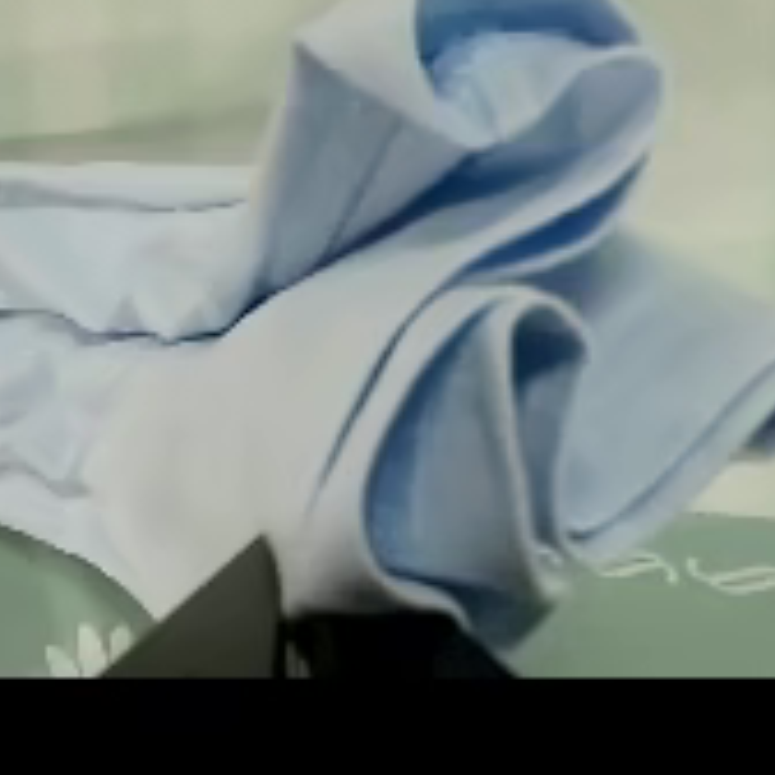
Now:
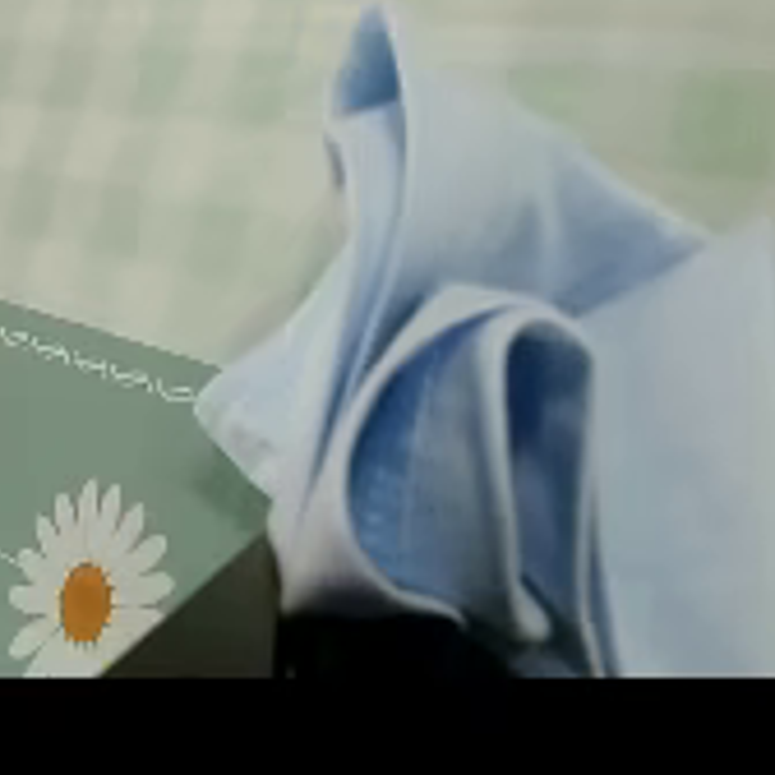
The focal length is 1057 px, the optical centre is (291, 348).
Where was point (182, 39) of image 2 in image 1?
out of view
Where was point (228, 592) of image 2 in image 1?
on the gripper
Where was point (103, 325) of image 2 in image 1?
out of view
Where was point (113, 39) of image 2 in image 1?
out of view
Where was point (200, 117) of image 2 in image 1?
out of view
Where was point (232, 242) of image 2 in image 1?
out of view
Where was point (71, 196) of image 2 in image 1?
out of view
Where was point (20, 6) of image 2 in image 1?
out of view
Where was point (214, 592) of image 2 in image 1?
on the gripper
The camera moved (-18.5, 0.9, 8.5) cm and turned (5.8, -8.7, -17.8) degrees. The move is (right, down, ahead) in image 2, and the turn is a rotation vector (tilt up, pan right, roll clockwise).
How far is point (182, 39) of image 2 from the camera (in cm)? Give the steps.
Same point in image 1: out of view, so can't triangulate
Estimated depth ≈ 57.3 cm
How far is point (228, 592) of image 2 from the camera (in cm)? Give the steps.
Same point in image 1: it moves with the camera, so can't triangulate
Estimated depth ≈ 15.8 cm
